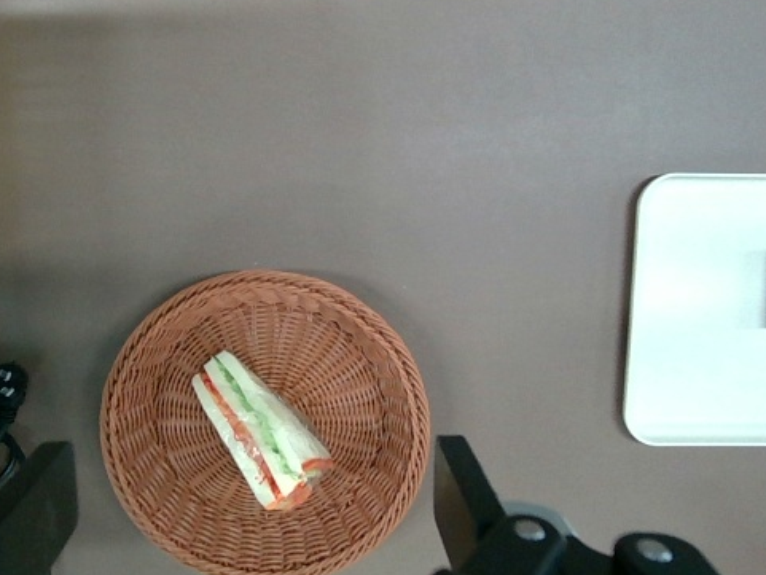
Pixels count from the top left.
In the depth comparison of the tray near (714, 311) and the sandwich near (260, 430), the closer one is the sandwich.
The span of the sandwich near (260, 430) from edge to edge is six centimetres.
